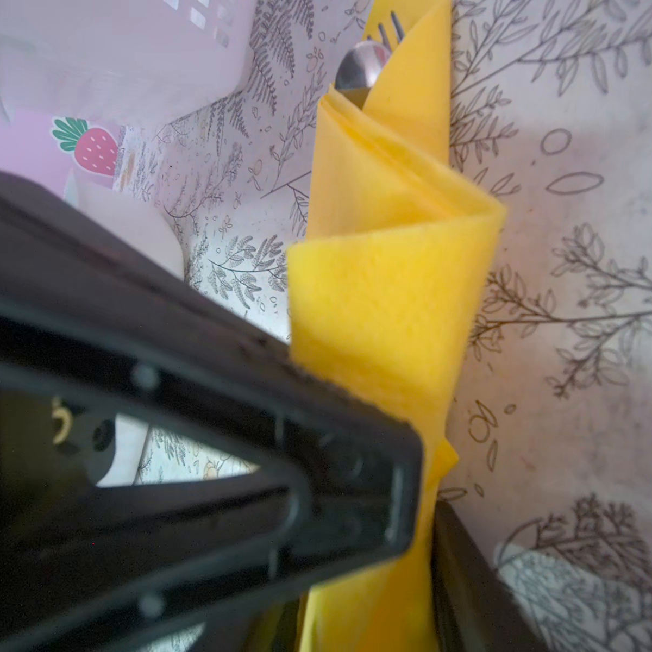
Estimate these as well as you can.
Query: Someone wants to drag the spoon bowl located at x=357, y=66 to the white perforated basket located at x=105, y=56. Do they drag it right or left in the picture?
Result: left
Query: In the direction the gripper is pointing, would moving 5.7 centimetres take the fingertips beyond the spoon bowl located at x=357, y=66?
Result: no
